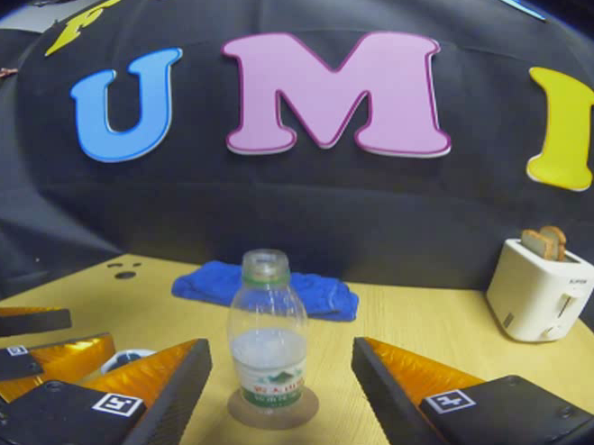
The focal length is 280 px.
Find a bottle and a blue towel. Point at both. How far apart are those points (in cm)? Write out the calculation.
Bottle: pixel (267, 311), depth ≈ 19.1 cm
Blue towel: pixel (207, 286), depth ≈ 52.1 cm
Gap across the image ≈ 13.2 cm
Depth gap = 52.1 - 19.1 = 33.0 cm
Straight-line distance = √(gap across the image² + depth gap²) = √(13.2² + 33.0²) = 35.5 cm
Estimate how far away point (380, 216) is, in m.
0.492
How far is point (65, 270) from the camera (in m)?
0.602
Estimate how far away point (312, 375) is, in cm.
32.4
